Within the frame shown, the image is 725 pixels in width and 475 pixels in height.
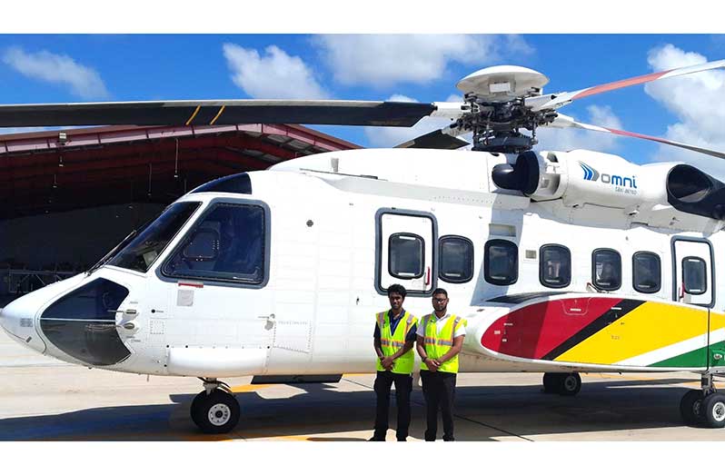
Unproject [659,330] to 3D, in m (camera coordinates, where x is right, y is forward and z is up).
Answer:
(3.70, 8.55, -1.16)

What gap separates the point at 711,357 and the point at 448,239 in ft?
12.7

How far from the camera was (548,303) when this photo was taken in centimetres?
798

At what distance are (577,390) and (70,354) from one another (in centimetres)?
826

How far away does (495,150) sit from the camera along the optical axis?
955 centimetres

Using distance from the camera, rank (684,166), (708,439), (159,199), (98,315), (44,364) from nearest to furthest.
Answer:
1. (98,315)
2. (708,439)
3. (684,166)
4. (44,364)
5. (159,199)

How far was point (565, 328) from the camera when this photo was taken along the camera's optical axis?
8047 mm

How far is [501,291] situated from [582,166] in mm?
1992

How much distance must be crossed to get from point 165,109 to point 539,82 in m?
4.35

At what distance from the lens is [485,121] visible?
29.7 ft

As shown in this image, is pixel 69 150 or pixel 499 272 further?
pixel 69 150

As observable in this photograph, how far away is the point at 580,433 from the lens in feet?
27.9

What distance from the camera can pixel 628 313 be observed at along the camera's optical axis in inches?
328

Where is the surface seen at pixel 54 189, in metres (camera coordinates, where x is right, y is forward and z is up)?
(-15.46, 34.34, 2.41)

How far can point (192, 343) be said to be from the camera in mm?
7199

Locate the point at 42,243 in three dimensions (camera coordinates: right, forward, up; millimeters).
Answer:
(-22274, 47656, -442)

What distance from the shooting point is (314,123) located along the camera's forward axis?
7.83 meters

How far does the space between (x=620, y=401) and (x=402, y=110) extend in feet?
21.4

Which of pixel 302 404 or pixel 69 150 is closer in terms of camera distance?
pixel 302 404

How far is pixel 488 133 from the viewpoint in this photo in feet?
31.1

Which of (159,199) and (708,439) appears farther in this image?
(159,199)

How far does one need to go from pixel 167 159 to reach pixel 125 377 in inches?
725

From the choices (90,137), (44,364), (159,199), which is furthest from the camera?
(159,199)
